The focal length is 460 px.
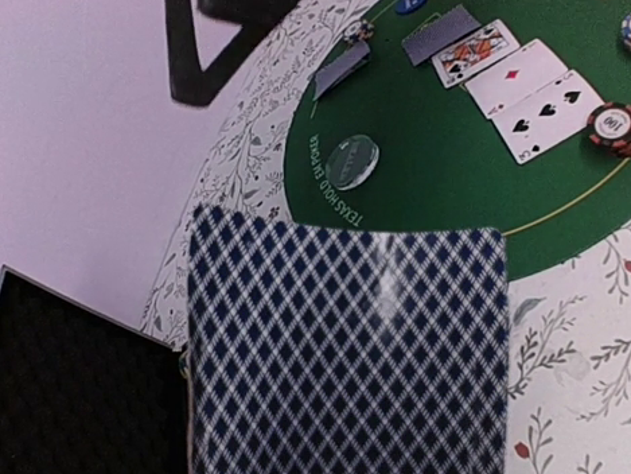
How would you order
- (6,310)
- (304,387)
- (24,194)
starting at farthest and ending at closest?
1. (24,194)
2. (6,310)
3. (304,387)

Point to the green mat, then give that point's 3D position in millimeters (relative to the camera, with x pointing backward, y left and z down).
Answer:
(468, 168), at (-355, -124, -56)

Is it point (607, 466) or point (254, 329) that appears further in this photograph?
point (607, 466)

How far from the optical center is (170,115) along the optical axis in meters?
0.673

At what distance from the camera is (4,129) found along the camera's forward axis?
494mm

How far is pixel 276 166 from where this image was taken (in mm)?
559

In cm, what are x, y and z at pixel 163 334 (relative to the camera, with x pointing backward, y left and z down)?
(-57.0, 20.0, 12.5)

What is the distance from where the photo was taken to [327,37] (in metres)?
0.640

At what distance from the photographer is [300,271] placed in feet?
0.255

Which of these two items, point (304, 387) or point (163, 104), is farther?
point (163, 104)

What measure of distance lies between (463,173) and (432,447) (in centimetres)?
31.9

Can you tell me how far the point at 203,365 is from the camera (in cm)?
6.9

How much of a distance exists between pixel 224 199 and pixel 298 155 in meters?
0.138

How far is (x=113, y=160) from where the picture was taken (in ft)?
1.999

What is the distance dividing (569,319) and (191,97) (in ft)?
0.801

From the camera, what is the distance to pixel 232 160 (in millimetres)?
649

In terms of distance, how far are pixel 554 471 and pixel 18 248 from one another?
2.004ft

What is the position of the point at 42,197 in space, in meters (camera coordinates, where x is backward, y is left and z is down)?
(-0.534, 0.361, -0.055)
